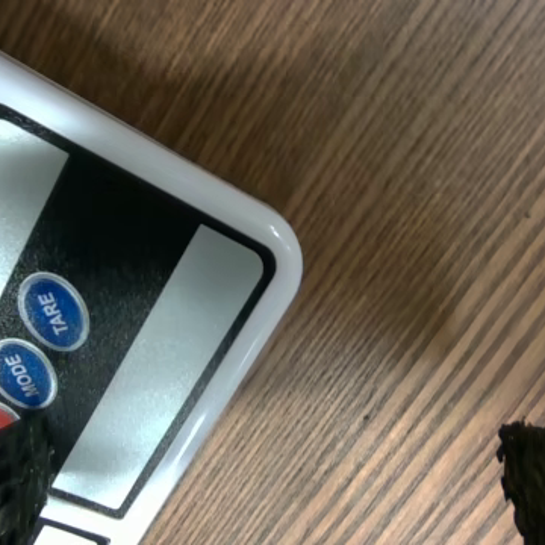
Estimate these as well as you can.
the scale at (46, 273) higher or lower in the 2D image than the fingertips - Higher
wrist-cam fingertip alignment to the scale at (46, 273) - Left 41 millimeters / up 35 millimeters
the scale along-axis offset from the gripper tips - 5 millimeters
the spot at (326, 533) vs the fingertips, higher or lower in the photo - Lower
